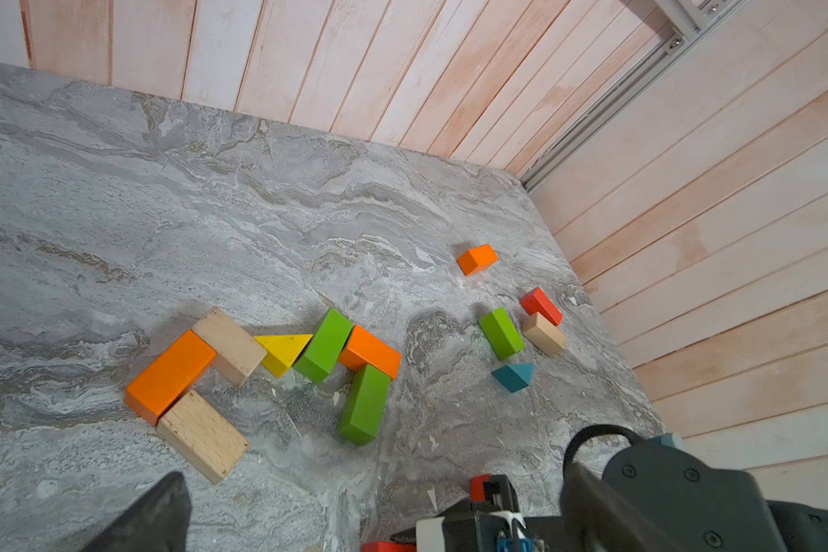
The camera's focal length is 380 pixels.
- Does the orange brick @ [170, 376] stretch wider than 1 cm? Answer yes or no.
- yes
- quick check: the green brick @ [326, 344] or the orange brick @ [170, 376] closer to cam?
- the orange brick
- At what distance from the camera does the yellow wedge appear?
- 33.1 cm
